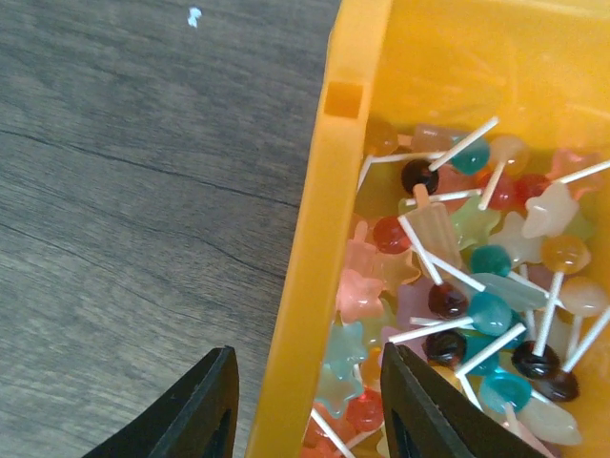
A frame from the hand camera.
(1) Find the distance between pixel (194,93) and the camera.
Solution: about 15.5 centimetres
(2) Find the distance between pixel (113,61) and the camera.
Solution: about 15.6 centimetres
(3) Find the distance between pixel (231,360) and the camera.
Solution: about 8.9 centimetres
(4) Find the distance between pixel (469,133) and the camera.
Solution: about 14.0 centimetres
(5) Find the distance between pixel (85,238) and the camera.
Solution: about 15.4 centimetres
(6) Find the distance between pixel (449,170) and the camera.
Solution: about 13.7 centimetres
